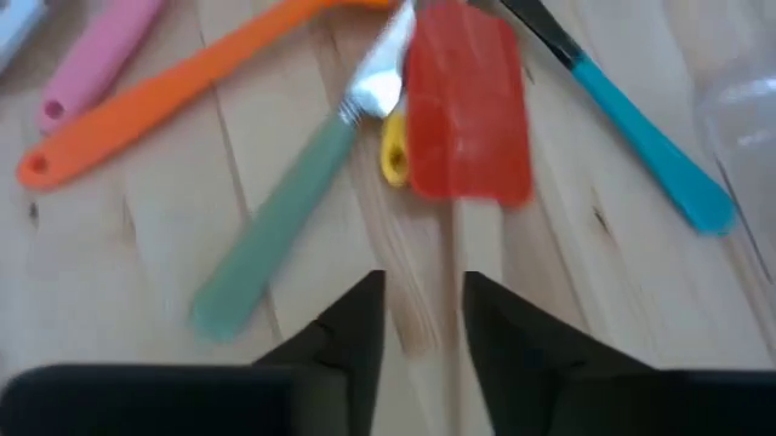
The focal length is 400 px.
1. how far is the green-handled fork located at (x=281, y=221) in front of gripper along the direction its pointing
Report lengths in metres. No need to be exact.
Approximately 0.05 m
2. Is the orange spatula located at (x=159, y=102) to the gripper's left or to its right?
Left
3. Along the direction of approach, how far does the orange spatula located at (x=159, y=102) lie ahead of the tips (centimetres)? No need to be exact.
Approximately 7 cm
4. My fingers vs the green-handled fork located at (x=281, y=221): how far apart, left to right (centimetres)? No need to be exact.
Left 5 cm
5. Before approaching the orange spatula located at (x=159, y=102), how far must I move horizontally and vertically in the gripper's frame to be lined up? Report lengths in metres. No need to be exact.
Left 0.10 m and up 0.04 m
